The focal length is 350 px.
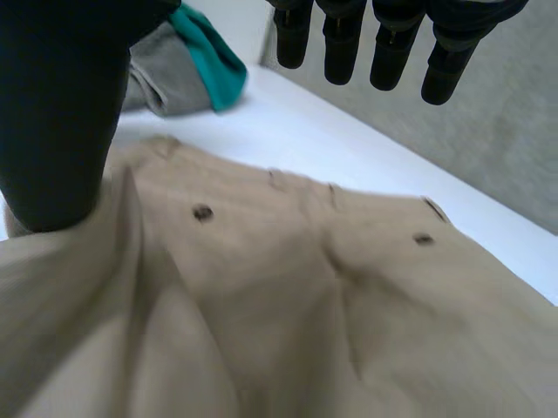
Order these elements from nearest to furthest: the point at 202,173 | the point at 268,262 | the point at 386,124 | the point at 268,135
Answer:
1. the point at 268,262
2. the point at 202,173
3. the point at 268,135
4. the point at 386,124

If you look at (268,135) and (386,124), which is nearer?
(268,135)

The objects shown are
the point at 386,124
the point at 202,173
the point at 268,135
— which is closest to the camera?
the point at 202,173

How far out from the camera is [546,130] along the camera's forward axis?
1.742 ft

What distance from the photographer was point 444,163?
0.649 meters

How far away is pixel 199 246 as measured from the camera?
0.209 m

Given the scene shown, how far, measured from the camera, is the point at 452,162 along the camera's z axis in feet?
2.098

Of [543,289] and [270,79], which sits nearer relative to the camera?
[543,289]

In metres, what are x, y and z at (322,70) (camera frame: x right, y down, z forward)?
(0.108, -0.317, 0.799)

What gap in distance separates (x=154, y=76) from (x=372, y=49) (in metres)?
0.463

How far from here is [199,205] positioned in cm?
24.4

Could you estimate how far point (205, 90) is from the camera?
0.506 m

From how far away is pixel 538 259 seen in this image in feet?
1.495

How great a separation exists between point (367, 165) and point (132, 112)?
1.156ft

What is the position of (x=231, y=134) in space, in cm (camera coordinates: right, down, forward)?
(-6.3, -10.1, 48.6)

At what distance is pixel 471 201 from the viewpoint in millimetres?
559

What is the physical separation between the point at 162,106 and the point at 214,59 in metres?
0.118

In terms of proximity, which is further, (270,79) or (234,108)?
(270,79)

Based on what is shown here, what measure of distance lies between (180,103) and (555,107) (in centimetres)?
55.8

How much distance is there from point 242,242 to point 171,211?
0.179 feet

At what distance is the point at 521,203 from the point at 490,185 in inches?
2.21

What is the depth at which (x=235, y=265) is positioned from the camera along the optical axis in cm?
20.3

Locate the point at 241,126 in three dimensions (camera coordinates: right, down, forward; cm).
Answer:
(-5.1, -12.0, 51.9)
